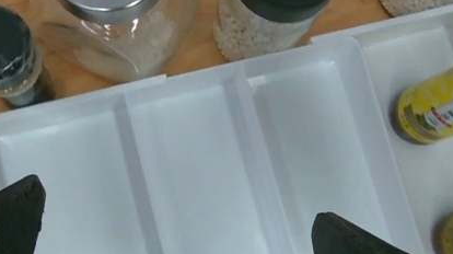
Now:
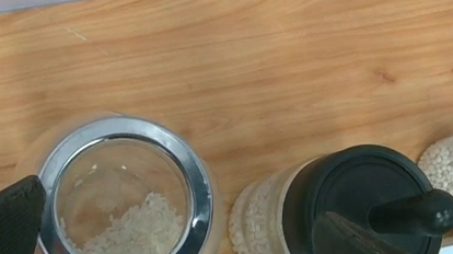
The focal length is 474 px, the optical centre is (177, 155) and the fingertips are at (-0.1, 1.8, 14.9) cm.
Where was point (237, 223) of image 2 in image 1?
[216, 23]
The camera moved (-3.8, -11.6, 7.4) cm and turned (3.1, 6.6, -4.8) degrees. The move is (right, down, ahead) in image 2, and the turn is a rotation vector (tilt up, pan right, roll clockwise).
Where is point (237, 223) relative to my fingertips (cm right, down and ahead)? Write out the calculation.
Same point in image 1: (216, 23)
Lens distortion: small
Corrected for the turn = (216, 23) rotated by (-3.1, -6.6, 4.8) degrees = (171, 52)
Shift in y = 52 - 223 = -171 px
Pixels from centre = 52 - 155 = -103 px
Depth = (focal length · move down - pixels from centre · move ahead) / shift = (474 · (-11.6) - (-103) · 7.4) / (-171) = (-5498.4 - (-762.2)) / (-171) = -4736.2 / (-171) = 27.7 cm
Right of the camera = (x - centre x) · depth / focal length = (237 - 177) · 27.7 / 474 = 3.5 cm
Down from the camera = (y - centre y) · depth / focal length = (223 - 155) · 27.7 / 474 = 4.0 cm
Offset = (right, down, depth) - fingertips = (3.5, 4.0, 27.7) - (-0.1, 1.8, 14.9) = (3.6, 2.2, 12.8) cm
Would closing now pinch that exact spot? no
